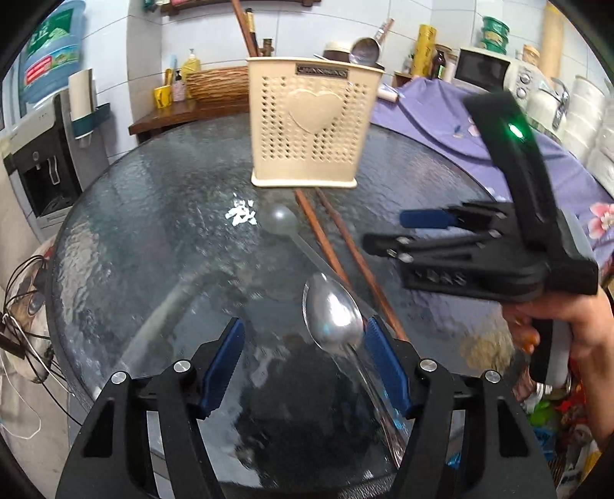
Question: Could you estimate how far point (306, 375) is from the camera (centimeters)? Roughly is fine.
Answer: 14

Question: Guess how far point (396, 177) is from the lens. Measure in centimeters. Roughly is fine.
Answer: 34

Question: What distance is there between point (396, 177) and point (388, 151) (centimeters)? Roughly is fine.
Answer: 13

